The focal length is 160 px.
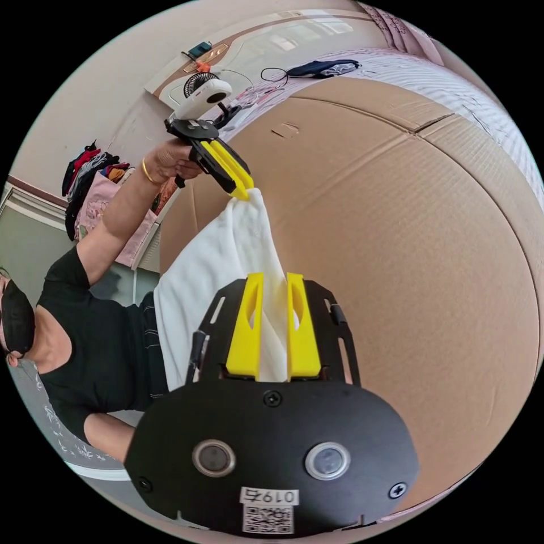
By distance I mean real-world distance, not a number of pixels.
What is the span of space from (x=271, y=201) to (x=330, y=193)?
0.14 meters

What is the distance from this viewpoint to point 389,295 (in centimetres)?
19.9

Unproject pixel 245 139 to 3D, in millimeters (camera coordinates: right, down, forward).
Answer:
(-126, -596, 549)

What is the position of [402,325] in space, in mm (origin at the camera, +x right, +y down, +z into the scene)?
(186, 73, 179)

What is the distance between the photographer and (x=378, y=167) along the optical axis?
0.785 feet

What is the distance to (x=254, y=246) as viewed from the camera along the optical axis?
304mm

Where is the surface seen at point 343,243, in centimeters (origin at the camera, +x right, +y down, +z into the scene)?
(11.9, -5.2, 25.4)

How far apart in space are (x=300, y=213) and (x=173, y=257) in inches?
21.06

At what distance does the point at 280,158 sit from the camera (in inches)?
15.36

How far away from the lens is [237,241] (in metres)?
0.32

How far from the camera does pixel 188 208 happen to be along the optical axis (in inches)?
24.98

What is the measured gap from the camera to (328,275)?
0.838 feet

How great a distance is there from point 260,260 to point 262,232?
0.06m

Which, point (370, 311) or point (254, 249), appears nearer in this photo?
point (370, 311)

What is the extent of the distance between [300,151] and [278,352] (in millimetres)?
478

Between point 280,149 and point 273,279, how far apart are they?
41.6 centimetres

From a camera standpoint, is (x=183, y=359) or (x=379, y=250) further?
(x=183, y=359)

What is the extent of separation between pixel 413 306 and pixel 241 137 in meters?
0.88

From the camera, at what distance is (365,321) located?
0.21 meters

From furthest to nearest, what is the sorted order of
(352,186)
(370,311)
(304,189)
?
1. (304,189)
2. (352,186)
3. (370,311)

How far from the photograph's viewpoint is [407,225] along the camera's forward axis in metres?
0.20

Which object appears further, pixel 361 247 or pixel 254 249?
pixel 254 249

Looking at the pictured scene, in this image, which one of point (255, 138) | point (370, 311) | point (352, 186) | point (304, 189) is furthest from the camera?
point (255, 138)
